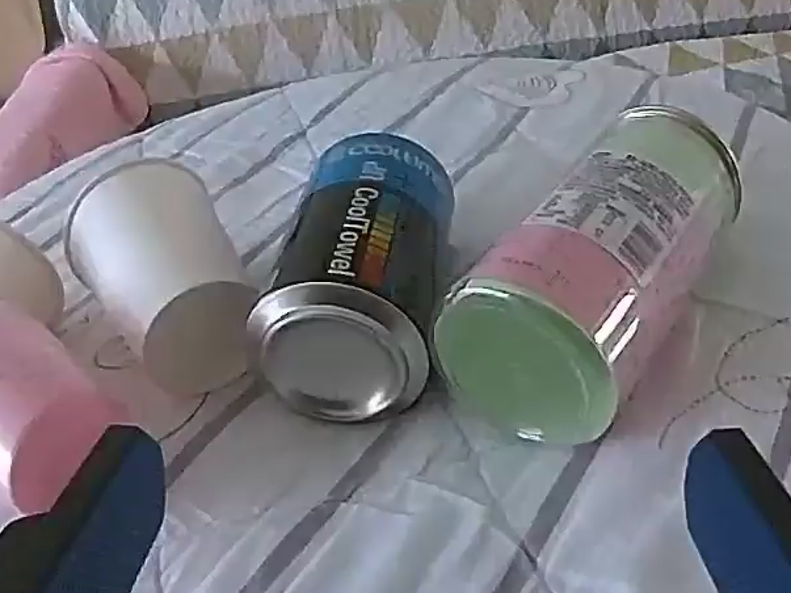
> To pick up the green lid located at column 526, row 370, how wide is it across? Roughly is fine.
6 cm
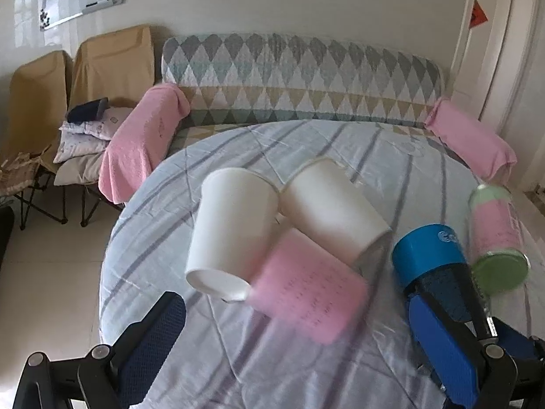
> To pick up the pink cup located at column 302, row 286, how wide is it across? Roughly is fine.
6 cm
